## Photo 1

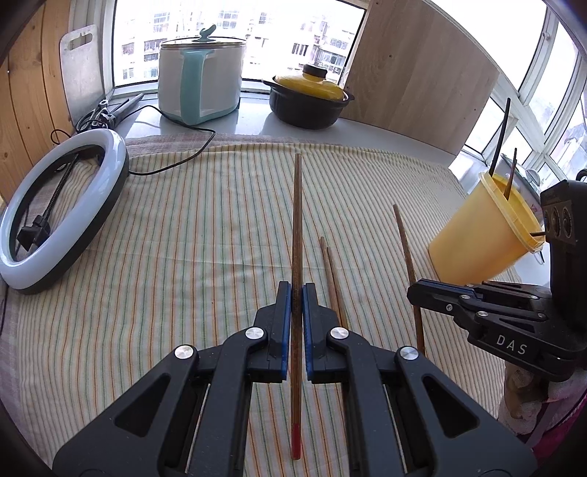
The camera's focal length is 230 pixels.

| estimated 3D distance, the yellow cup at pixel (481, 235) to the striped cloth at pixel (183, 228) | 32 cm |
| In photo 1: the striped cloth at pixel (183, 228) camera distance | 21 cm |
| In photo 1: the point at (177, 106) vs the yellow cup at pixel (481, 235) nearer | The yellow cup at pixel (481, 235) |
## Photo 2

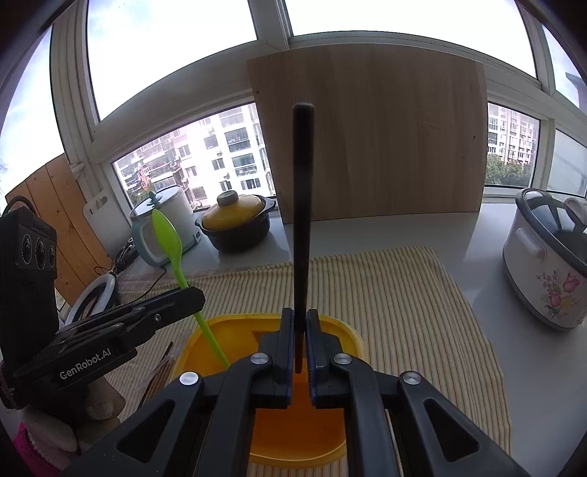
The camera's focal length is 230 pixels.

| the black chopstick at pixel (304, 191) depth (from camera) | 7 cm |
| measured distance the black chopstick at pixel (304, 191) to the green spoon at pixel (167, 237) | 12 cm |
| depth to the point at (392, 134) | 41 cm |
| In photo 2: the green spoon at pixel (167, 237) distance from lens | 14 cm |
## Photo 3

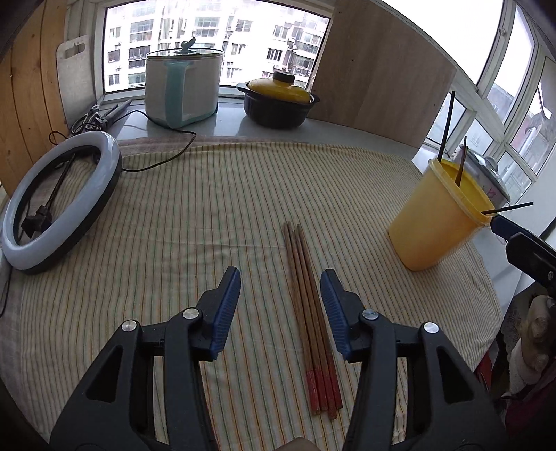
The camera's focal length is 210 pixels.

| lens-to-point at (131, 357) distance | 5 cm |
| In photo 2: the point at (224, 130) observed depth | 53 cm |
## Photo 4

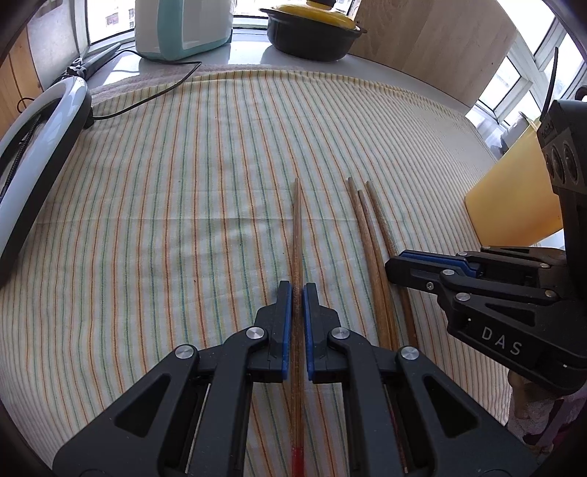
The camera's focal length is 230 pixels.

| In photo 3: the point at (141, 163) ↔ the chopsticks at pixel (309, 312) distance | 30 cm |
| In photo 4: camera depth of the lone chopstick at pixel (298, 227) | 14 cm |
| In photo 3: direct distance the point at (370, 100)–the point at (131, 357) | 72 cm |
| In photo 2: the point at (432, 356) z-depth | 24 cm |
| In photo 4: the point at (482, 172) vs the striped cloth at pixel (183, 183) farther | The point at (482, 172) |
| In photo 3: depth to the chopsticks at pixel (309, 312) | 20 cm |
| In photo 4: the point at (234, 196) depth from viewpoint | 14 cm |
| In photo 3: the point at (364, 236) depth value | 29 cm |
